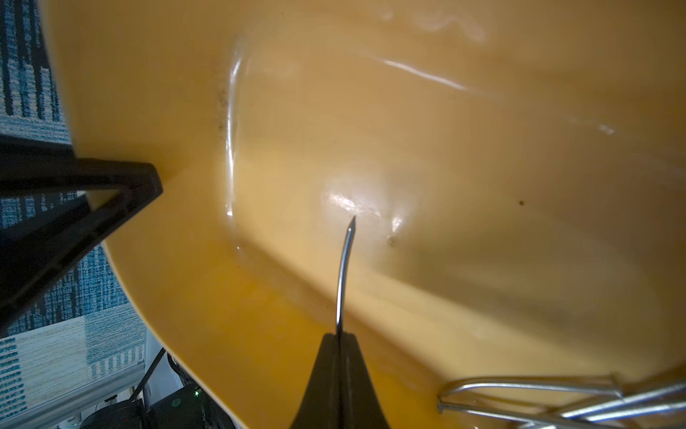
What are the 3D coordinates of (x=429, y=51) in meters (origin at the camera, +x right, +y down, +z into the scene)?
(0.034, -0.057, 0.091)

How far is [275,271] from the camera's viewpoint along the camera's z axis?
16.3cm

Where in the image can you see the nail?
[344,267]

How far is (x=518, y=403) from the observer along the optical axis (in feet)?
0.385

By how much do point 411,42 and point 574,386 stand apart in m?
0.148

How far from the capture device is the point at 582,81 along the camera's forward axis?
0.248ft

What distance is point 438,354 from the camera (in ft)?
0.442

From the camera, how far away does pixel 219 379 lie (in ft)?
0.400

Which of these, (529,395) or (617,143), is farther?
(529,395)

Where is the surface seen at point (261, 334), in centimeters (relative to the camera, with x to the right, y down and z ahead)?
(-4.7, 6.8, 14.5)

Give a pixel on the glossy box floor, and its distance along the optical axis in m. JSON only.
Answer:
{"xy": [483, 166], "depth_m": 0.094}

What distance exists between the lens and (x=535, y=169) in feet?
0.288

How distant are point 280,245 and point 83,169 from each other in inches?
3.75

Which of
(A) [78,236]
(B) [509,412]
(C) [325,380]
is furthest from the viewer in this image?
(B) [509,412]

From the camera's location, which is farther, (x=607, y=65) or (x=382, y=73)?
(x=382, y=73)

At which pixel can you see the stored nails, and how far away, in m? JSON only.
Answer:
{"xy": [554, 387], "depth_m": 0.106}

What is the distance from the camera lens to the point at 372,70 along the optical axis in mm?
102

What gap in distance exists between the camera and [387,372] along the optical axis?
0.470 feet

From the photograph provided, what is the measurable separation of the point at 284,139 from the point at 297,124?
0.012 meters
